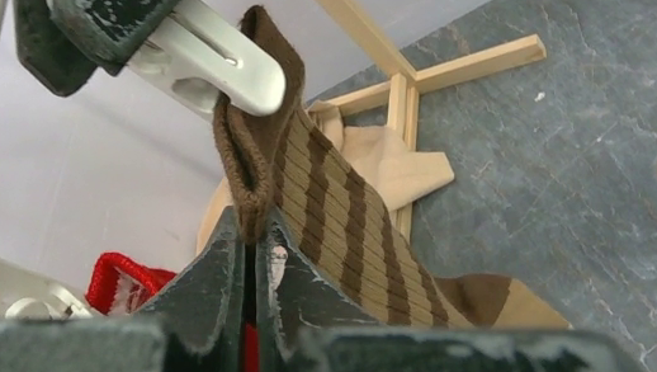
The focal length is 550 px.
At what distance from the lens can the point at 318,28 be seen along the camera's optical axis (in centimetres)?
68.2

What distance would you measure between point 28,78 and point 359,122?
372 millimetres

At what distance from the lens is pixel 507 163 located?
51.7cm

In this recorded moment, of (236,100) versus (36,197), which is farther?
(36,197)

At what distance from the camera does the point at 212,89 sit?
0.417 feet

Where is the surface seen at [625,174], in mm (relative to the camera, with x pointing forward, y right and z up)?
(452, 227, 10)

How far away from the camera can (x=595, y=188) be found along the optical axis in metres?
0.462

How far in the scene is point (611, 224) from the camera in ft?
1.457

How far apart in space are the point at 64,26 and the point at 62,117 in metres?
0.536

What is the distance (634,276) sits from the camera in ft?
1.380

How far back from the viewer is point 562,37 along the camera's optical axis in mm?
538

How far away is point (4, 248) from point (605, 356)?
528 millimetres

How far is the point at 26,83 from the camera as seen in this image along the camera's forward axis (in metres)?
0.537

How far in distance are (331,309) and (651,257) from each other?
0.405 m

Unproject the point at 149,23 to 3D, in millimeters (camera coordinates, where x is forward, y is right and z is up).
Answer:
(95, -33, 30)

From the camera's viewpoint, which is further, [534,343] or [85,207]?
[85,207]

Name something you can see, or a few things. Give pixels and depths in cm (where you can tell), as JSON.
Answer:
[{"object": "wooden stand", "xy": [400, 85], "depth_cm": 58.3}, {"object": "brown striped sock", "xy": [336, 212]}, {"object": "red sock", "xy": [121, 282]}, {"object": "clip peg", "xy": [222, 66], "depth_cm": 11.8}]

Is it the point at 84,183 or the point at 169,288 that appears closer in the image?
the point at 169,288
